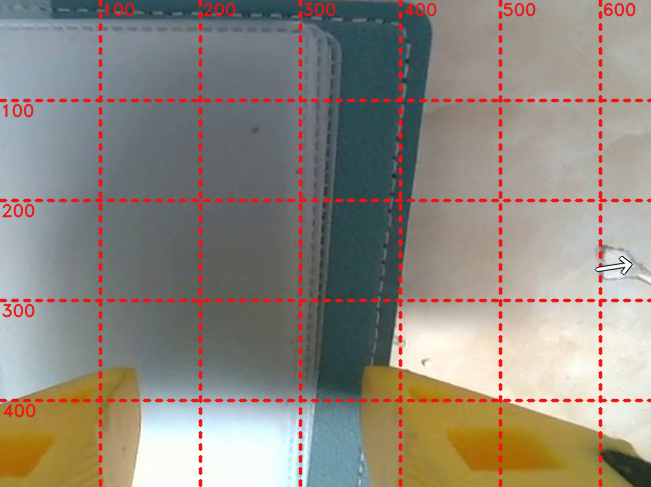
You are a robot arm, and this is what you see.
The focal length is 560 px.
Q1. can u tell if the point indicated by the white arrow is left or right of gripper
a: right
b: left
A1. a

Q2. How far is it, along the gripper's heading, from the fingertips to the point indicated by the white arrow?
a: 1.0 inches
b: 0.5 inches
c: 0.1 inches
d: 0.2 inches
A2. a

